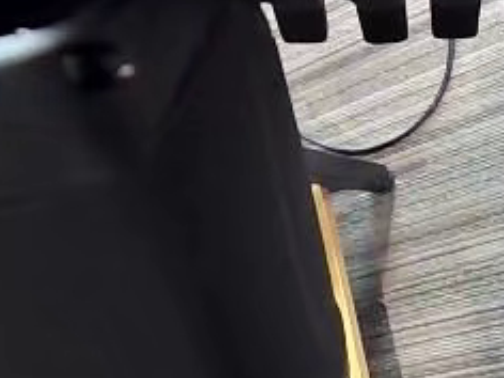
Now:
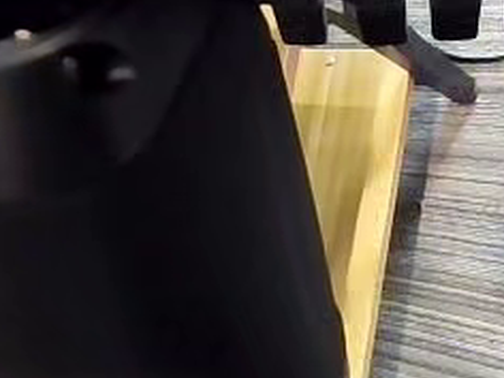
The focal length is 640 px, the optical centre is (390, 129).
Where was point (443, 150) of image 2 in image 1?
[383, 241]
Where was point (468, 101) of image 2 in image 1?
[389, 186]
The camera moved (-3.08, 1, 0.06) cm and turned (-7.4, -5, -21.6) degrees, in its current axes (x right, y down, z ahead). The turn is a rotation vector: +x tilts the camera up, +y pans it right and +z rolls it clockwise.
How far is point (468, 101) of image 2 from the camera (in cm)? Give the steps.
Match in image 1: (389, 186)
Lens distortion: small
With the camera's turn undone = (389, 186) rotated by (7.4, 5, 21.6) degrees = (438, 111)
Parallax in x = 438 - 468 = -30 px
Pixels from centre = 438 - 390 = 48 px
Depth = (focal length * move right - pixels from centre * move ahead) / parallax = (640 * (-3.08) - 48 * 0.06) / (-30) = (-1971.2 - 2.88) / (-30) = -1974.08 / (-30) = 65.8 cm
